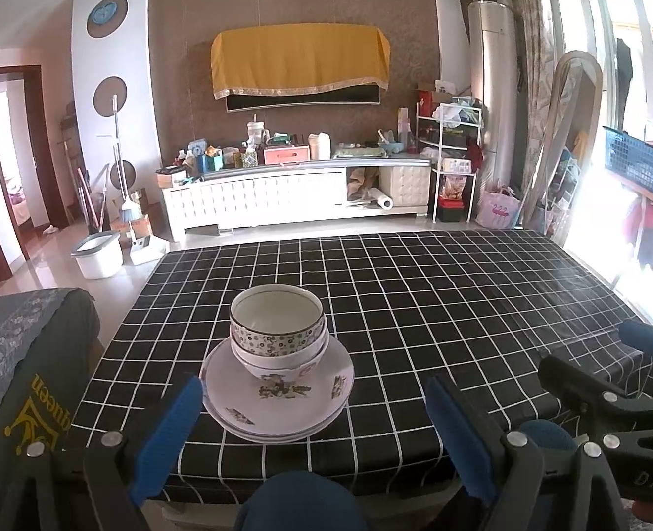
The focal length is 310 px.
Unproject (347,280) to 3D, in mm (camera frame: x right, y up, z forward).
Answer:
(39, -29, 572)

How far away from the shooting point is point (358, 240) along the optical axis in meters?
0.727

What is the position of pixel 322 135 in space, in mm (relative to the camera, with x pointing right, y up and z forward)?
(-18, 771, 1684)

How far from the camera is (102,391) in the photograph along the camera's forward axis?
0.323m

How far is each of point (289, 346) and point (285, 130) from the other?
6.313 feet

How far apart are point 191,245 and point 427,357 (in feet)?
5.599

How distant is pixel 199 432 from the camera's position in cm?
28.8

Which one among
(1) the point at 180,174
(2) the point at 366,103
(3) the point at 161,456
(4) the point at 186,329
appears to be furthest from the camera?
(2) the point at 366,103

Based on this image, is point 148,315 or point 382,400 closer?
point 382,400

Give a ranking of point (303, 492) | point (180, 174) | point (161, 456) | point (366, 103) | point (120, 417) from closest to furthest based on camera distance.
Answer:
point (161, 456)
point (303, 492)
point (120, 417)
point (180, 174)
point (366, 103)

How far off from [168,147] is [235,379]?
2069mm

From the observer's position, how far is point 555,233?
1.871 metres

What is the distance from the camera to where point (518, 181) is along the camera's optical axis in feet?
6.213

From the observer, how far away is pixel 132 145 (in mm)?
1740

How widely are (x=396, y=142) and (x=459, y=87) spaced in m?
0.746

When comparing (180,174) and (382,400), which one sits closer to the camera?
(382,400)

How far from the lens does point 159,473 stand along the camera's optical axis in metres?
0.064

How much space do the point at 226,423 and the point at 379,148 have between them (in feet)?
6.156

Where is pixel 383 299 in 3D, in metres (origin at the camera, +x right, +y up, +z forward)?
(0.099, -0.058, 0.516)

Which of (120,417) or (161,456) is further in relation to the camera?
(120,417)

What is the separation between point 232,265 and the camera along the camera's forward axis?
0.634 metres

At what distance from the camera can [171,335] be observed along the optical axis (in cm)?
44.0

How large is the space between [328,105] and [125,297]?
171.2 centimetres
